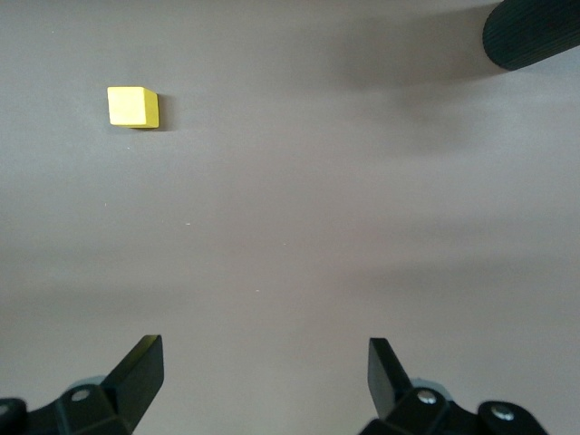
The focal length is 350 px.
**Question:** Is the yellow block at (133, 106) more than 8.6 cm in width? (Y/N)
**Answer:** N.

**Question:** At what distance from the camera does the yellow block at (133, 106) appear (cm)?
**Answer:** 46.6 cm.

